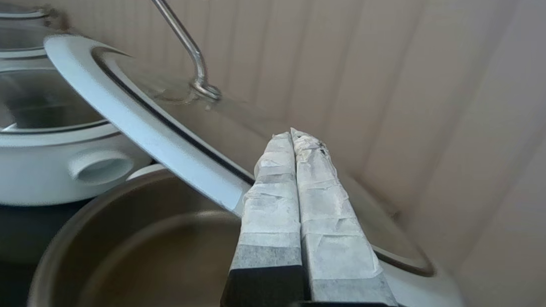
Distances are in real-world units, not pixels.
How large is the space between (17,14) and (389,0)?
124.3 centimetres

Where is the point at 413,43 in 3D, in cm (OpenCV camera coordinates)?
(14.3, -11.2, 32.4)

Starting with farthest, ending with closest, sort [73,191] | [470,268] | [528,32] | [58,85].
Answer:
[58,85]
[73,191]
[470,268]
[528,32]

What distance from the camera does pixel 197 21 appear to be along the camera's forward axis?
56.1 cm

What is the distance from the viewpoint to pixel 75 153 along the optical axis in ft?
1.409

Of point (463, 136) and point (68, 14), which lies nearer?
point (463, 136)

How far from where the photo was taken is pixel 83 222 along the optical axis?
0.304 metres

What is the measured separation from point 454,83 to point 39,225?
0.533 metres

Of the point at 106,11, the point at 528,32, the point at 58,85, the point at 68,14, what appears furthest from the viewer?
the point at 68,14

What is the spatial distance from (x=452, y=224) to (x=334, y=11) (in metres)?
0.272

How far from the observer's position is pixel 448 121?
1.019 feet

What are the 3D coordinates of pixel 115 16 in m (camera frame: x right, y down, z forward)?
(-0.396, -0.346, 0.789)

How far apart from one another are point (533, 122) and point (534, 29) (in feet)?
0.246

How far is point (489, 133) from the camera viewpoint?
28.8cm

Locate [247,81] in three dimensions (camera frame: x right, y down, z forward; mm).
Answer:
(-40, -112, 500)

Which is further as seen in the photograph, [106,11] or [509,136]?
[106,11]

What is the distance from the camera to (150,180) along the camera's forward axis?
0.379m

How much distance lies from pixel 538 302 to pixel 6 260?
0.561 m

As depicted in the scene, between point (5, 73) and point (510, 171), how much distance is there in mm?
803

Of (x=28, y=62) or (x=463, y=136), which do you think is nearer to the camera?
(x=463, y=136)

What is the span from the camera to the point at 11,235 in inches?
15.69

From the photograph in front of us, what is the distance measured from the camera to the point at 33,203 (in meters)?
0.438

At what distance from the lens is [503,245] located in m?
0.290
